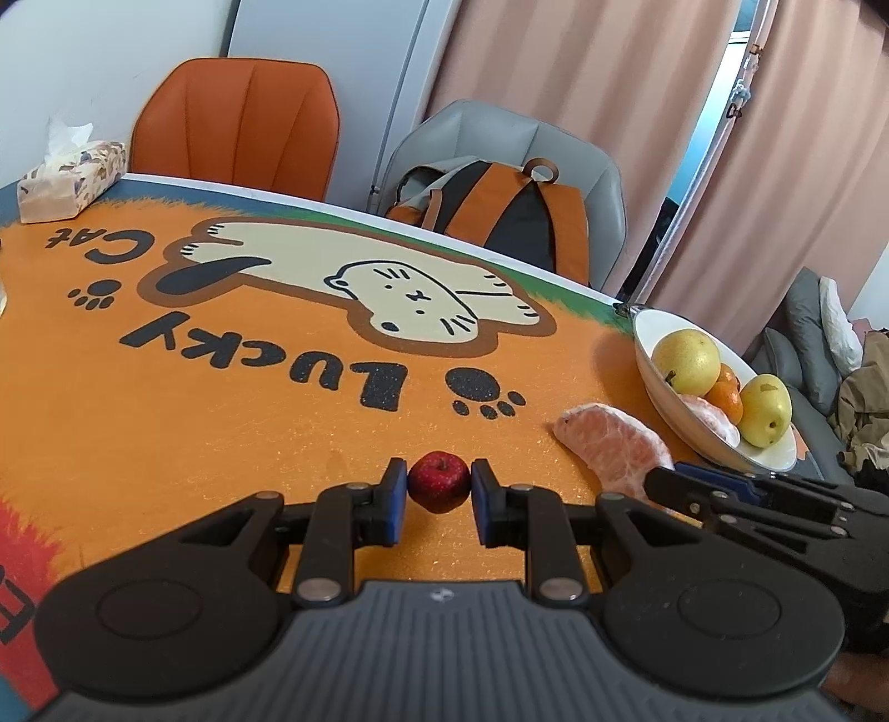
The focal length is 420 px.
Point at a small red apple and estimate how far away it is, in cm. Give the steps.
Position in the image: (439, 485)
Endpoints: (418, 503), (462, 460)
Apparent size = √((462 − 418)² + (503 − 460)²) = 62 px
Physical size ≈ 2.2 cm
Distance from the camera = focal length × physical size ÷ apparent size = 420 × 2.2 ÷ 62 = 14.9 cm
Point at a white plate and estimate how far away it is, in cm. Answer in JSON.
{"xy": [653, 324], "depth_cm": 36.1}
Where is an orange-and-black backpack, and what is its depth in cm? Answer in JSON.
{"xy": [495, 206], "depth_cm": 65.1}
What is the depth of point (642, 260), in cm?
154.1
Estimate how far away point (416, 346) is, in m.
0.279
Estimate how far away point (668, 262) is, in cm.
145.0
